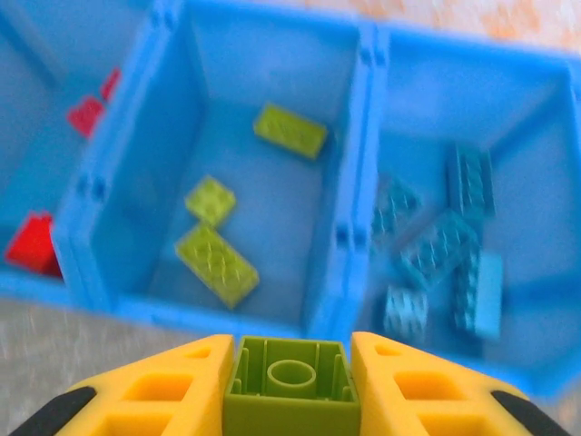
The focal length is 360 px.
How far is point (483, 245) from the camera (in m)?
0.315
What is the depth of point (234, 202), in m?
0.306
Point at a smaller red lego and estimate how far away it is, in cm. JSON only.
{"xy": [31, 252], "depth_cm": 26.5}
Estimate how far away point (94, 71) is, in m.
0.348
